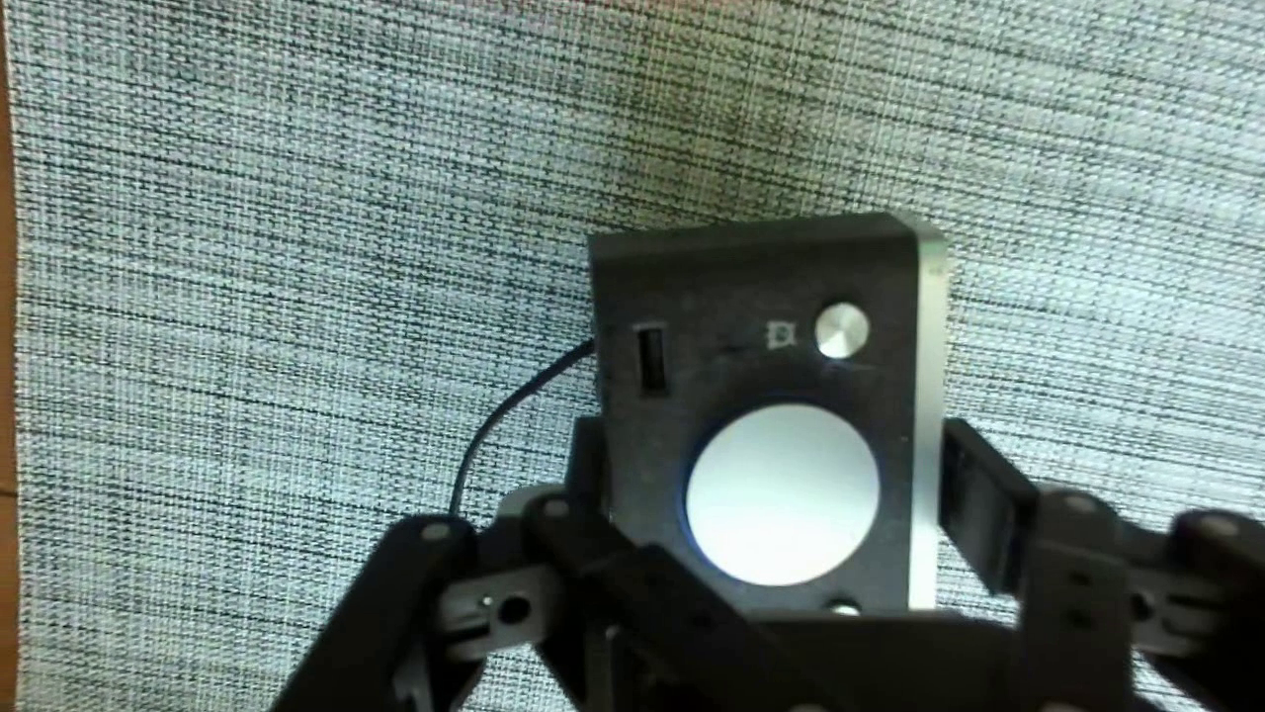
The round button at column 784, row 478 has a width of 3.9 cm.
From the lens, the round button at column 784, row 478 is about 14.5 cm away.
